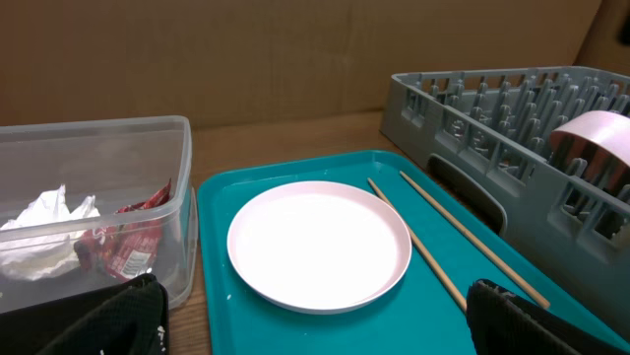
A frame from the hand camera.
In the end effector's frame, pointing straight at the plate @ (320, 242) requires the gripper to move down.
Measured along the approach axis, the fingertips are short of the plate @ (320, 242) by 0.208 meters.
